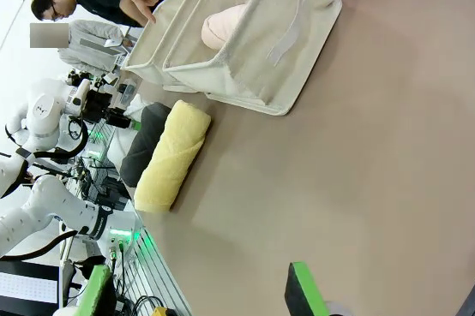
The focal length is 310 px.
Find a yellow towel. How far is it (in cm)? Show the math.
Position in the image: (182, 140)
Opposite edges: (148, 211), (195, 108)
Span in the image = √((195 − 148)² + (211 − 108)²) = 113 px
Real span ≈ 21.3 cm
Distance from the camera = focal length × real span ÷ span in the image = 310 × 21.3 ÷ 113 = 58.4 cm
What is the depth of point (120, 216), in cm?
110.2
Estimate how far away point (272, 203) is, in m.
0.391
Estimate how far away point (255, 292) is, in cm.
36.4
